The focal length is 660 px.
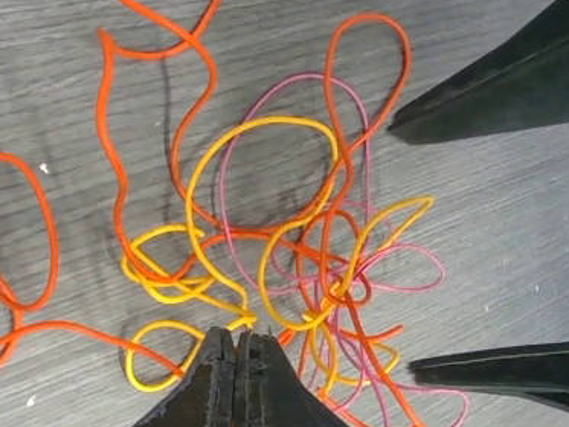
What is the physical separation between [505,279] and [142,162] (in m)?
0.189

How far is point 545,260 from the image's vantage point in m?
0.323

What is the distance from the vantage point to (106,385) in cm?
21.2

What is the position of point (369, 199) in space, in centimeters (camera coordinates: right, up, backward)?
(3.2, 0.5, -25.4)

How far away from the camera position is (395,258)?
10.58 inches

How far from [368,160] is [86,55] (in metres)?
0.111

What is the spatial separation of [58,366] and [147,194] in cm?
6.1

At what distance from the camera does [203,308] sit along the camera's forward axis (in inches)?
8.87

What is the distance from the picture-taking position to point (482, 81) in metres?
0.174

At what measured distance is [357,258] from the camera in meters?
0.255

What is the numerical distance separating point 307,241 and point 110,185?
0.255ft

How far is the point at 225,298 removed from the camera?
0.229m

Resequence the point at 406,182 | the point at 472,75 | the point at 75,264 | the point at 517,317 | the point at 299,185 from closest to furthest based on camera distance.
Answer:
the point at 472,75 → the point at 75,264 → the point at 299,185 → the point at 406,182 → the point at 517,317

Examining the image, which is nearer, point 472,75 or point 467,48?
point 472,75

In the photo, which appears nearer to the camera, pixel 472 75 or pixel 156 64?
pixel 472 75

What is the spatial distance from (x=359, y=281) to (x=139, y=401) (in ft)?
0.316

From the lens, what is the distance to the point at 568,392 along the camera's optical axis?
14.3 cm

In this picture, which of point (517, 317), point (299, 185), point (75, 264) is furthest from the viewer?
point (517, 317)

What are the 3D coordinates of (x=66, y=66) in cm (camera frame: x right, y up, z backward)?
(-6.1, 4.1, -18.4)

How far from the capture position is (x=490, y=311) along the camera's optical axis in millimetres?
310

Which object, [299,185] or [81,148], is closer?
[81,148]

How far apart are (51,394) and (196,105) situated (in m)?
0.101

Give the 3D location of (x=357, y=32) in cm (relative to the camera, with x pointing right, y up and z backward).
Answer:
(2.5, 6.2, -23.4)
